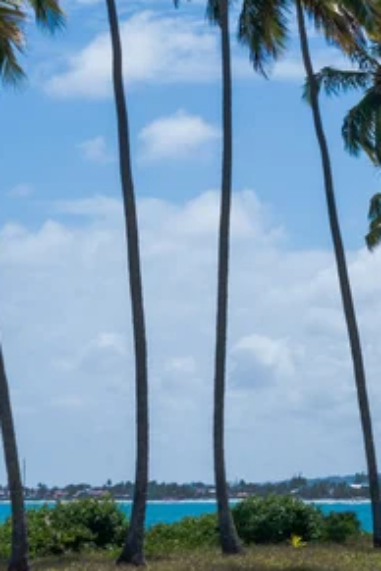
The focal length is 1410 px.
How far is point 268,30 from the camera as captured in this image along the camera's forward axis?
31.7m

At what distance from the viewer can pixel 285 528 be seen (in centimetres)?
3303

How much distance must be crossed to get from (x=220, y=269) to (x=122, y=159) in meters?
4.03

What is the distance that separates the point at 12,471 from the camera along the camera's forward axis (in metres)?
24.8

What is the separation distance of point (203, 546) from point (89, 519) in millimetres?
2533

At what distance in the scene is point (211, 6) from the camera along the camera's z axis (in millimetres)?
32729

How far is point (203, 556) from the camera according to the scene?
26.8m

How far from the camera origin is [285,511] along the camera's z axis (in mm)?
33333

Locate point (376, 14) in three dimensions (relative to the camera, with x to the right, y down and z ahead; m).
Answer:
(4.21, -6.14, 31.60)

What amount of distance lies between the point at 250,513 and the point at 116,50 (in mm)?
12647

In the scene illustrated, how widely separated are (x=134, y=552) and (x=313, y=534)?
9.48 metres

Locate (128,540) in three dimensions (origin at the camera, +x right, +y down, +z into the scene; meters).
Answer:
(-1.08, 4.46, 24.73)

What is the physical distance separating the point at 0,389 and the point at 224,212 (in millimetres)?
6899

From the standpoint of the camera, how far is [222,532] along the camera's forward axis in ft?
92.2

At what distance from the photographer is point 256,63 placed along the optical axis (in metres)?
32.1

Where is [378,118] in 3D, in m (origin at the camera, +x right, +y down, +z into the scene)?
(4.43, -3.94, 33.02)

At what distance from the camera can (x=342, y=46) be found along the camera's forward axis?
1238 inches

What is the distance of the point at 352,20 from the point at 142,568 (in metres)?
14.2
